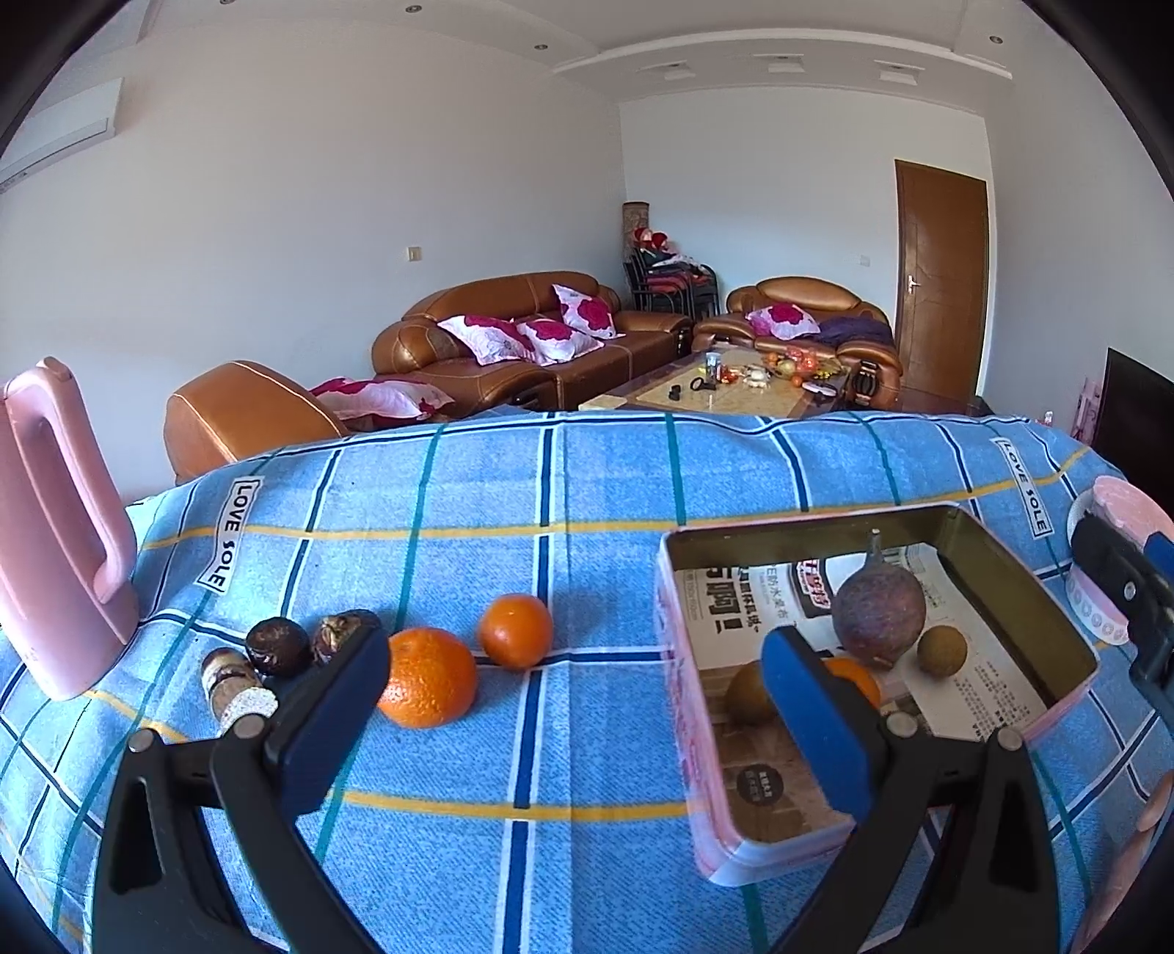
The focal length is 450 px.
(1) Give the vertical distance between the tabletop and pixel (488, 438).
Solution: 6.1 cm
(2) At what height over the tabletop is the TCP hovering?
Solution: 6.9 cm
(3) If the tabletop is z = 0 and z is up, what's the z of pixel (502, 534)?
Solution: 2.3 cm
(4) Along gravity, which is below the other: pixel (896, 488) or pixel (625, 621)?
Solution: Pixel (625, 621)
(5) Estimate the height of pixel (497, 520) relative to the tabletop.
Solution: 2.8 cm
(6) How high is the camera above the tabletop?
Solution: 16.4 cm
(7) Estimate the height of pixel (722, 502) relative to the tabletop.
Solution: 3.0 cm
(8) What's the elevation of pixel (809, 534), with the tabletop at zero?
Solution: 3.3 cm
